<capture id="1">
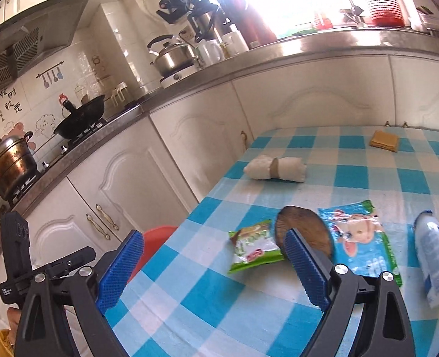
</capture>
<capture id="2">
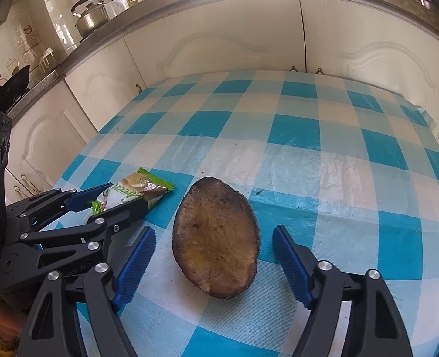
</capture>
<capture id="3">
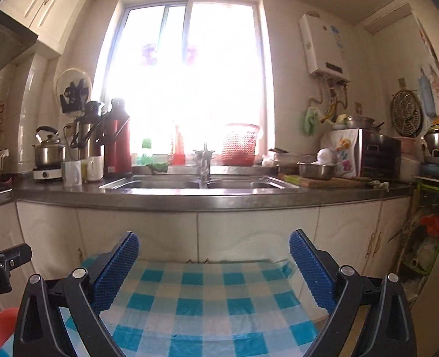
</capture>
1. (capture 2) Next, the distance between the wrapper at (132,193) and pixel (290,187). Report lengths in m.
Measured in 3D, the distance from the wrapper at (132,193) to pixel (290,187) is 0.132 meters.
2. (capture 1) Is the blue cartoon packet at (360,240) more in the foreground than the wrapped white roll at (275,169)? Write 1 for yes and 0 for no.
1
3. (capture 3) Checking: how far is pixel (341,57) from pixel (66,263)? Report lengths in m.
The distance from pixel (341,57) to pixel (66,263) is 1.939 meters.
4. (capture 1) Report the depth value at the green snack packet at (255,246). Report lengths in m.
The camera's distance to the green snack packet at (255,246) comes out to 0.183 meters.
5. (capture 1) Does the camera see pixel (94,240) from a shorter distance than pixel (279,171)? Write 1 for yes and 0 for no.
0
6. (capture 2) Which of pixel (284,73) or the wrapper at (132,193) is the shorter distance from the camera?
Looking at pixel (284,73) and the wrapper at (132,193), the camera sits closer to the wrapper at (132,193).
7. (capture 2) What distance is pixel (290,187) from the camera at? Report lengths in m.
Pixel (290,187) lies at roughly 0.145 meters from the camera.
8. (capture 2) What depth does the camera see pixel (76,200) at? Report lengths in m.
In camera coordinates, pixel (76,200) has a depth of 0.137 meters.
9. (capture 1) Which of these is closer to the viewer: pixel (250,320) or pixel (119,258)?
Out of pixel (250,320) and pixel (119,258), closest to the camera is pixel (119,258).
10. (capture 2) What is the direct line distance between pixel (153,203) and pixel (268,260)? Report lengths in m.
The 3D distance between pixel (153,203) and pixel (268,260) comes to 0.105 meters.
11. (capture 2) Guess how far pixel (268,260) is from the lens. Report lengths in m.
From where the picture was taken, pixel (268,260) is about 0.113 meters away.
